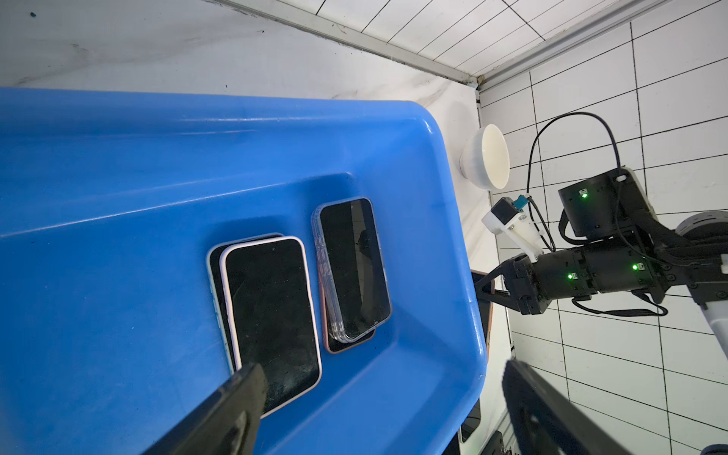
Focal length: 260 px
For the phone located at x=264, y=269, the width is 7.6 cm.
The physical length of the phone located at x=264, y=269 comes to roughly 14.8 cm.
